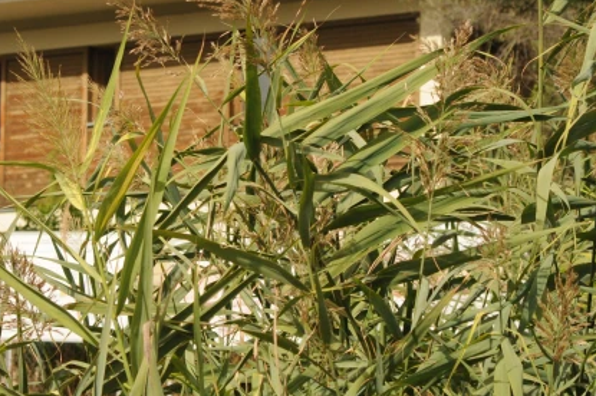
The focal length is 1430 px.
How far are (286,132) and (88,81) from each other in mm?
709

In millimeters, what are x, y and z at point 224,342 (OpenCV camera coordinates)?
(-109, 215, 2123)

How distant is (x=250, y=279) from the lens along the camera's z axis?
1.81 metres

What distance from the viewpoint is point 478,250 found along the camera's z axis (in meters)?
1.85

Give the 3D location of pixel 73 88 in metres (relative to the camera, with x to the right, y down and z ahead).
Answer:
(-2.73, -1.34, 17.37)

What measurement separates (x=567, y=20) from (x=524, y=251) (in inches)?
13.3

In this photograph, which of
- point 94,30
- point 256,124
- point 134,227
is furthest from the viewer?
point 94,30

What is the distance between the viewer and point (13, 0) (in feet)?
55.5

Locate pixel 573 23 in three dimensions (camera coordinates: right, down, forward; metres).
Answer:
(0.38, -0.24, 1.98)

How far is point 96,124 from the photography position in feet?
6.47

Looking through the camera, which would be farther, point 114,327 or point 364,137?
point 364,137

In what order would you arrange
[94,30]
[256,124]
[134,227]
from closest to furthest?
[256,124], [134,227], [94,30]

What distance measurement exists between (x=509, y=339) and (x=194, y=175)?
1.87 ft

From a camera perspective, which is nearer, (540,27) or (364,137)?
(540,27)

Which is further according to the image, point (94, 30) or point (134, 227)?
point (94, 30)

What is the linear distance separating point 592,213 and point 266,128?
516 mm

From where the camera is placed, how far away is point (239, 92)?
1.78 meters

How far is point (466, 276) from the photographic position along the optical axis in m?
2.03

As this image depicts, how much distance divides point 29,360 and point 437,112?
0.85 meters

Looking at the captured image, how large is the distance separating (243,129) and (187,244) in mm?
405

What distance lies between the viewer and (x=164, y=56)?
80.4 inches

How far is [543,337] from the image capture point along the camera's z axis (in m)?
1.73

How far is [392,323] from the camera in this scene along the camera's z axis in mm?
1747
